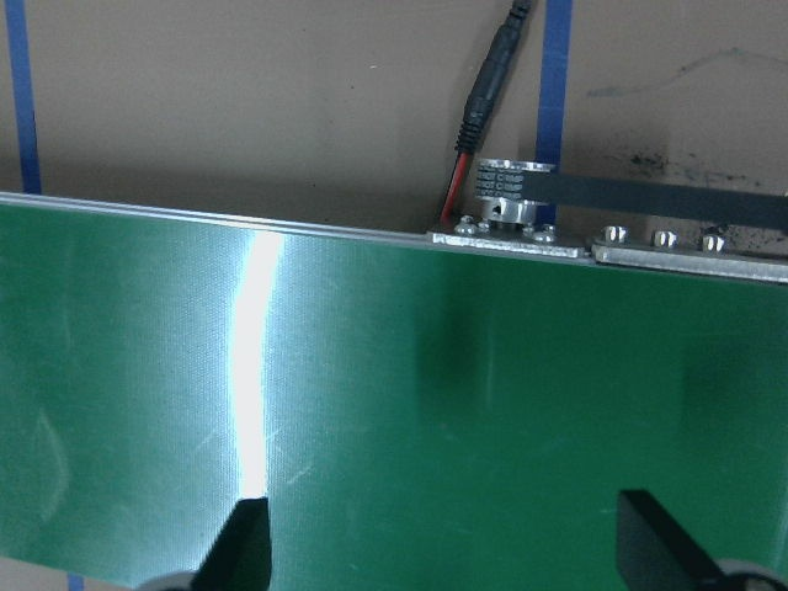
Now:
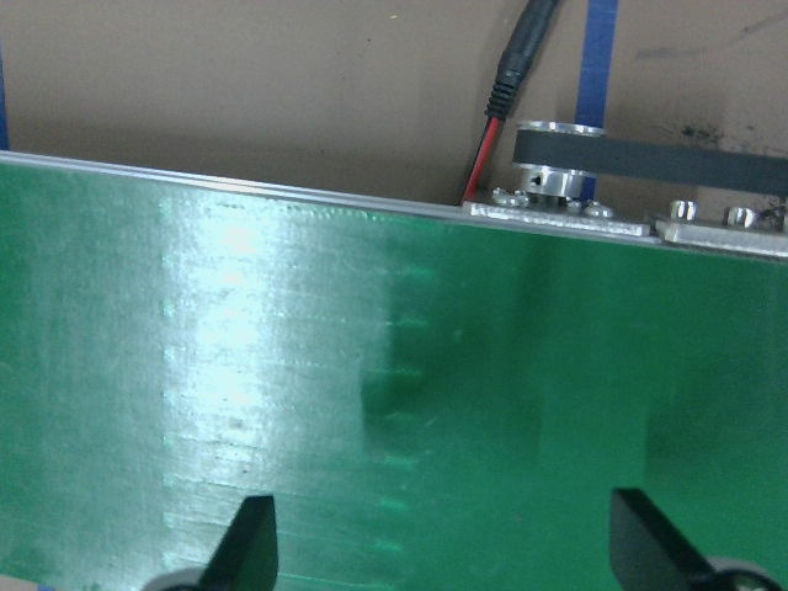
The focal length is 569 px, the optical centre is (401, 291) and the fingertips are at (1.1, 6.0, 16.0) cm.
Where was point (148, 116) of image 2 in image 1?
[162, 158]
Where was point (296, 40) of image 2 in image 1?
[288, 89]
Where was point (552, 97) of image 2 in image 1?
[514, 132]
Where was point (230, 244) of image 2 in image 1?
[233, 271]
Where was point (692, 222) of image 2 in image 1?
[621, 244]
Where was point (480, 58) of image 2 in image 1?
[450, 101]
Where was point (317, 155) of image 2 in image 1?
[310, 188]
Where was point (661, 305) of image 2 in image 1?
[597, 315]
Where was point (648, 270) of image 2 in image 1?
[583, 285]
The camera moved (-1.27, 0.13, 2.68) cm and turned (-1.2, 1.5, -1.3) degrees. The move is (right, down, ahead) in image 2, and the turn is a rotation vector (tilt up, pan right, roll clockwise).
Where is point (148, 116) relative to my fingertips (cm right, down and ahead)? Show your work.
Match in image 1: (162, 158)
Lens distortion: small
With the camera's turn undone = (162, 158) rotated by (1.2, -1.5, 1.3) degrees = (146, 138)
Disparity in y = 138 − 116 = 22 px
Pixels from centre = 138 − 291 = -153 px
Depth = (focal length × move down − pixels from centre × move ahead) / disparity = (569 × 0.13 − (-153) × 2.68) / 22 = (73.97 − (-410.04)) / 22 = 484.01 / 22 = 22.0 cm
Right of the camera = (x − centre x) × depth / focal length = (148 − 401) × 22.0 / 569 = -9.8 cm
Down from the camera = (y − centre y) × depth / focal length = (116 − 291) × 22.0 / 569 = -6.8 cm
From the fingertips = (right, down, depth) − fingertips = (-9.8, -6.8, 22.0) − (1.1, 6.0, 16.0) = (-10.9, -12.8, 6.0) cm
Would the fingertips close on that exact spot? no
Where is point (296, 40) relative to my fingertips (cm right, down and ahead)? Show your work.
Match in image 1: (288, 89)
Lens distortion: small
With the camera's turn undone = (288, 89) rotated by (1.2, -1.5, 1.3) degrees = (276, 72)
Disparity in y = 72 − 40 = 32 px
Pixels from centre = 72 − 291 = -219 px
Depth = (focal length × move down − pixels from centre × move ahead) / disparity = (569 × 0.13 − (-219) × 2.68) / 32 = (73.97 − (-586.92)) / 32 = 660.89 / 32 = 20.7 cm
Right of the camera = (x − centre x) × depth / focal length = (296 − 401) × 20.7 / 569 = -3.8 cm
Down from the camera = (y − centre y) × depth / focal length = (40 − 291) × 20.7 / 569 = -9.1 cm
From the fingertips = (right, down, depth) − fingertips = (-3.8, -9.1, 20.7) − (1.1, 6.0, 16.0) = (-4.9, -15.1, 4.7) cm
Would the fingertips close on that exact spot? no
